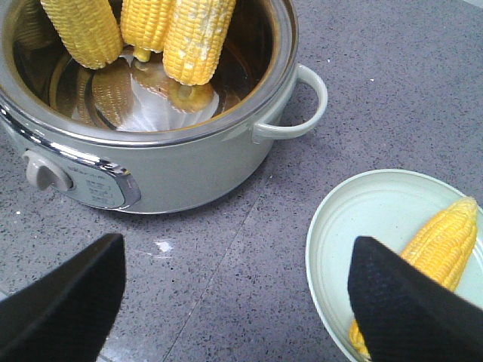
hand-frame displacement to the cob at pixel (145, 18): 8.0 cm to the left, 7.5 cm up, 24.6 cm forward
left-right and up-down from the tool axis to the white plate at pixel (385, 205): 14.5 cm to the right, 9.8 cm down
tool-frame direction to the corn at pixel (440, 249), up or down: down
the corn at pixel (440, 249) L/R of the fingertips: right
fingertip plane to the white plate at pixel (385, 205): 23.4 cm
